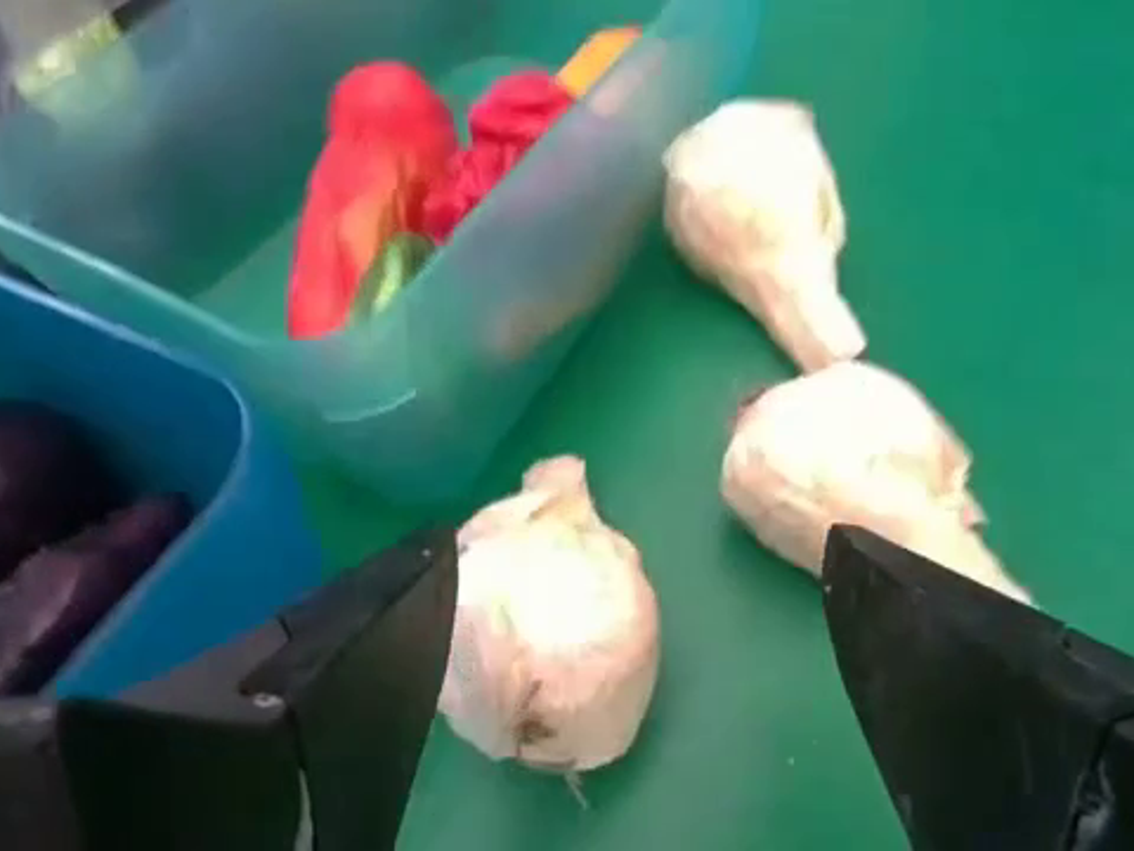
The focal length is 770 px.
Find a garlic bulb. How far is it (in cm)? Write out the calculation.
Pixel: (754, 221)
Edge pixels: (689, 264), (841, 213)
Span in the image = √((841 - 689)² + (264 - 213)²) = 160 px
True span ≈ 3.9 cm
Distance = focal length · true span / span in the image = 770 · 3.9 / 160 = 18.8 cm
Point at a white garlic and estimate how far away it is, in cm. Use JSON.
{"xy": [551, 674], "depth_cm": 12.0}
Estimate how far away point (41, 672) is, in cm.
14.1
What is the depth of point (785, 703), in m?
0.143
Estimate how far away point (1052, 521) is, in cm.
15.7
